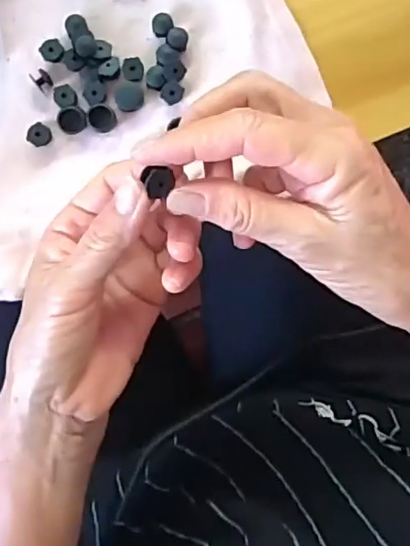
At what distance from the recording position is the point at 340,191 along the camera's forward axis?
0.719 ft

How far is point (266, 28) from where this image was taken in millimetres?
311

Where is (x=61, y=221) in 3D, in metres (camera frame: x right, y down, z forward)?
(-0.071, -0.026, 0.266)

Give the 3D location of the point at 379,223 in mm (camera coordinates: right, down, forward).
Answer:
(69, -21, 223)

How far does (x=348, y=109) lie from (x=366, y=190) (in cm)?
13.8

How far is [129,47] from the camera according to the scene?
309mm

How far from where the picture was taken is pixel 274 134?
0.695ft

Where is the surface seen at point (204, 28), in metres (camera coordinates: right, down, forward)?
(0.000, -0.149, 0.313)

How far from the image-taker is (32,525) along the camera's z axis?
11.20 inches

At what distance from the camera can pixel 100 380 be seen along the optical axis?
268 mm

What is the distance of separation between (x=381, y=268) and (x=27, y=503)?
0.643ft

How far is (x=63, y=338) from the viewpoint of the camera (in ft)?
0.821

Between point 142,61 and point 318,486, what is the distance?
261mm

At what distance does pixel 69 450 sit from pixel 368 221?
174mm

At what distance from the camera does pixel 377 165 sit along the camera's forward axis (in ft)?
0.725

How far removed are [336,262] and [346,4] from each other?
0.181m

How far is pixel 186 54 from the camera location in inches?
12.41

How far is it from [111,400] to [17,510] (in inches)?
2.68
